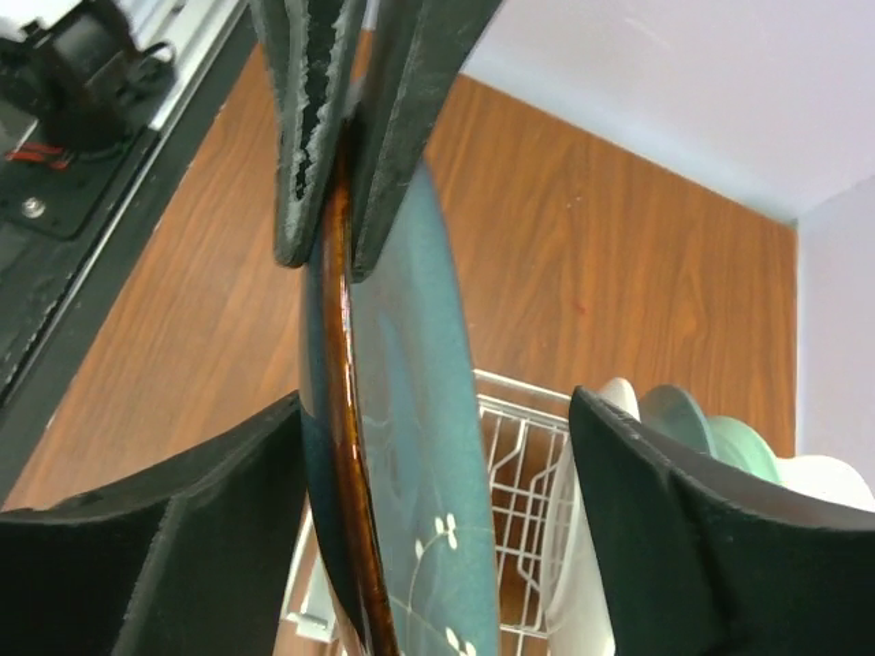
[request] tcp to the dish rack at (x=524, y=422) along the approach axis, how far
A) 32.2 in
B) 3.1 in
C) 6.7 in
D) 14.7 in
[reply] C) 6.7 in
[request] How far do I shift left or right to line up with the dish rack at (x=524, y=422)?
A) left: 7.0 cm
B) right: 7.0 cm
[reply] B) right: 7.0 cm
